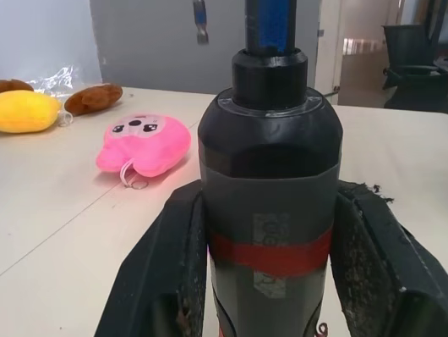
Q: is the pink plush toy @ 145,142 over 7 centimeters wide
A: Yes
